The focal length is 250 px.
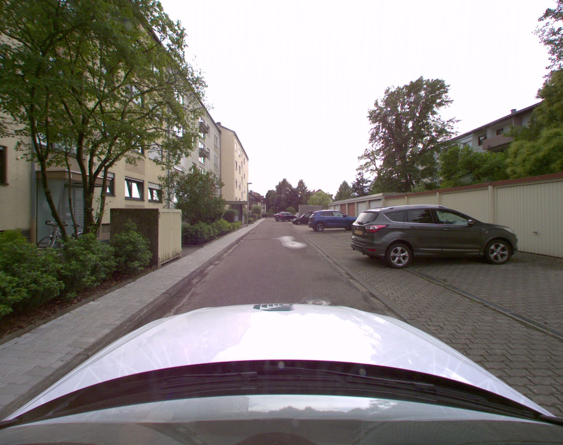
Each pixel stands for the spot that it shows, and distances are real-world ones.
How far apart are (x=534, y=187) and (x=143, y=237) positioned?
11.7 metres

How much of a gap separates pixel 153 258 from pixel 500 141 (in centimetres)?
3931

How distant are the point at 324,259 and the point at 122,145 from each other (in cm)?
630

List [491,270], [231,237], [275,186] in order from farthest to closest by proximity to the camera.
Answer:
[275,186], [231,237], [491,270]

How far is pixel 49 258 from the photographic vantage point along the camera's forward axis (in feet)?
11.1

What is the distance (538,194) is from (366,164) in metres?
36.5

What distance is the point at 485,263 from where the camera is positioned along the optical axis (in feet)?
23.1

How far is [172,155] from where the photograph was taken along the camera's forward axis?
7.17 metres

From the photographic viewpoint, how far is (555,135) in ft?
30.2

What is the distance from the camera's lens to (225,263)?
7625 millimetres

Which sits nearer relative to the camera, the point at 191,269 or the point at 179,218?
the point at 191,269

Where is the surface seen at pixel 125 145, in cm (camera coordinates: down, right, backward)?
(-158, -328, -491)

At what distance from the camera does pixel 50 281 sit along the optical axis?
3.23 m

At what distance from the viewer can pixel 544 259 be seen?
7.26 m

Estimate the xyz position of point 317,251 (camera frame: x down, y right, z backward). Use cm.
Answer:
(108, 131, -934)

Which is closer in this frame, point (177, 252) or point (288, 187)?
point (177, 252)

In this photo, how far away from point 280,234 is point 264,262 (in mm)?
9533

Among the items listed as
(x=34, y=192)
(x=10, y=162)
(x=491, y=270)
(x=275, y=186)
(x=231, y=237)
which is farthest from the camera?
(x=275, y=186)

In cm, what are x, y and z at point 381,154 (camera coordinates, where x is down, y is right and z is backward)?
(-1015, 1500, -3741)

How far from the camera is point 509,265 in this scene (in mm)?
6710

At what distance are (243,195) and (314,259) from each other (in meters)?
39.3

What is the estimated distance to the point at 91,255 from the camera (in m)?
4.28
